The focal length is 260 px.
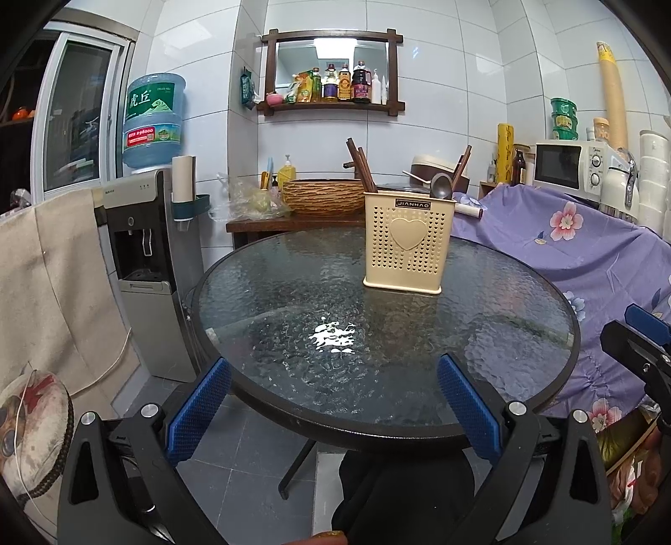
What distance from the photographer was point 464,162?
0.371m

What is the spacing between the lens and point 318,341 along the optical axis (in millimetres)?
302

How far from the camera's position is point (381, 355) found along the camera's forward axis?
10.85 inches

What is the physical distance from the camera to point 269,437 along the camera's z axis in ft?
2.711

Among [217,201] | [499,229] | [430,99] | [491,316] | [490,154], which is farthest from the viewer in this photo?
[490,154]

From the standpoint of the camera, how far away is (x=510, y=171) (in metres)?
1.065

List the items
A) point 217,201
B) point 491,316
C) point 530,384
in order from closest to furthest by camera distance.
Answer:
point 530,384 < point 491,316 < point 217,201

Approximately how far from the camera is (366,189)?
0.373 m

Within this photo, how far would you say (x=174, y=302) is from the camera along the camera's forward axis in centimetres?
85.4

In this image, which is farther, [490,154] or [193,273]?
[490,154]

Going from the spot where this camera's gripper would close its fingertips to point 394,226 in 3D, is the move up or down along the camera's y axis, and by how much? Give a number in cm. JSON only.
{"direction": "up", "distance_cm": 11.9}

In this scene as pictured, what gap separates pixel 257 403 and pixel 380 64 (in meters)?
1.581

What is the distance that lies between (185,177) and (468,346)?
3.045 feet

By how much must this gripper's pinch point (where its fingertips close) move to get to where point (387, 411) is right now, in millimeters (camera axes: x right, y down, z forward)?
(47, 80, 75)

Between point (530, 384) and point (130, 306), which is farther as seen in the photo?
point (130, 306)

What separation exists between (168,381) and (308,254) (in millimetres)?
1035

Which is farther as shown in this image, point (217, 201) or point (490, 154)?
point (490, 154)

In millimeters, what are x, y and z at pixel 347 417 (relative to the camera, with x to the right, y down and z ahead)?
(11, 117, 200)

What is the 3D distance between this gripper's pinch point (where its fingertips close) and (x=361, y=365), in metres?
0.145

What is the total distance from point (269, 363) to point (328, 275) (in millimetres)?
248

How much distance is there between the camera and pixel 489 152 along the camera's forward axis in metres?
1.201

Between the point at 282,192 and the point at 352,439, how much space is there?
3.469 feet

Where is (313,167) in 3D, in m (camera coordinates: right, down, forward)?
(-0.118, -0.615, 1.289)

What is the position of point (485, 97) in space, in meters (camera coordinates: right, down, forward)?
(0.907, -1.115, 1.047)

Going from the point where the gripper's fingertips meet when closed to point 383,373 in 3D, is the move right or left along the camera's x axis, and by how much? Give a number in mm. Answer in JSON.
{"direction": "right", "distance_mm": 51}

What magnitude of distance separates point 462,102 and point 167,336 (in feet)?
6.362

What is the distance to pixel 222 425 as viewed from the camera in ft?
2.783
